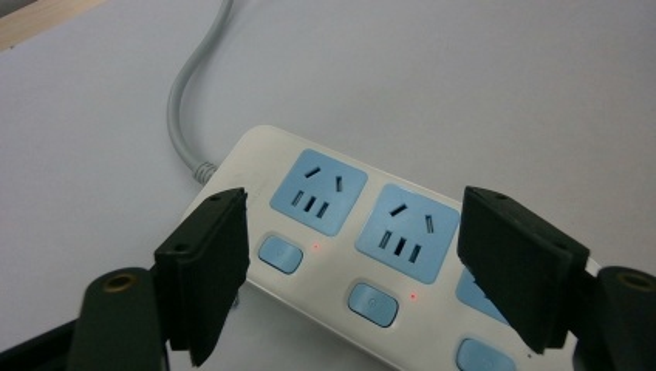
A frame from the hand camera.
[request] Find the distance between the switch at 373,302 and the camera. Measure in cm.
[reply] Approx. 12.7 cm.
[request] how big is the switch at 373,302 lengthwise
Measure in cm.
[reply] Approx. 1.8 cm.
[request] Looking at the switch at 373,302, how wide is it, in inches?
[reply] Approx. 0.4 in.
